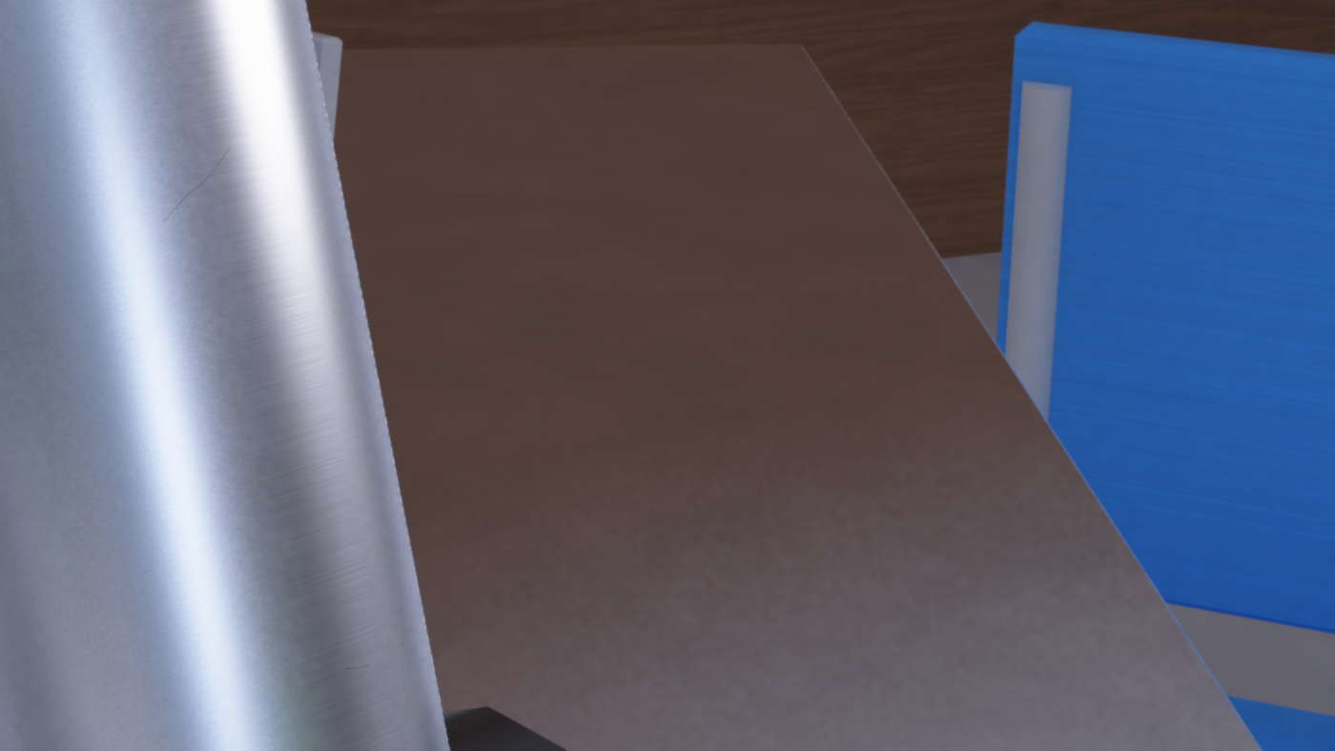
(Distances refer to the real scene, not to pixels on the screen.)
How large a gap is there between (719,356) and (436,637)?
290mm

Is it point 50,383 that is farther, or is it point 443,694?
point 443,694

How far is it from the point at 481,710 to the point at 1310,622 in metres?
1.162

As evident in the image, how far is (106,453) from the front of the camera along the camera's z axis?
0.430m

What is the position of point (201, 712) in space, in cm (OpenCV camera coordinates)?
(-7.3, 5.3, 43.6)

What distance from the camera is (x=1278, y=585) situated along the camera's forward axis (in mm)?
1594

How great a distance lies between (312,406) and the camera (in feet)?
1.454

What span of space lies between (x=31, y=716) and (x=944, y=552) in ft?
1.953

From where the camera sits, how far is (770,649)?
93.0 cm

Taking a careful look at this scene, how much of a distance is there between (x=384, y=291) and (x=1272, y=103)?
0.526 meters

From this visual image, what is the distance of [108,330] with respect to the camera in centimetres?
42.7

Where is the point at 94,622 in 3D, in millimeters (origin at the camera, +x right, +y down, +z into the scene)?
(-89, 39, 435)

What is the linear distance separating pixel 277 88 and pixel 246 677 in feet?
0.305

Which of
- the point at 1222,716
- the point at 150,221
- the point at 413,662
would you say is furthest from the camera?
the point at 1222,716

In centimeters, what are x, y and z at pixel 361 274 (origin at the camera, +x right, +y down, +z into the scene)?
(-14.1, -4.7, 128.4)

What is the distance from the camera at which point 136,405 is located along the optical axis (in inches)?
16.88

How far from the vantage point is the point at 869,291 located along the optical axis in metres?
1.274

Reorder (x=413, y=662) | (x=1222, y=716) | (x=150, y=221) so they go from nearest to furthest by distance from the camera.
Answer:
(x=150, y=221)
(x=413, y=662)
(x=1222, y=716)

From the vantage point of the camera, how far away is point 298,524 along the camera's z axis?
0.441 meters

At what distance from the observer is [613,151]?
1479 millimetres

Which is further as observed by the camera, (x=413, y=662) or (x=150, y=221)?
(x=413, y=662)

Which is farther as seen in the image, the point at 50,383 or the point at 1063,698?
the point at 1063,698

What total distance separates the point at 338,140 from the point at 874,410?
0.461m
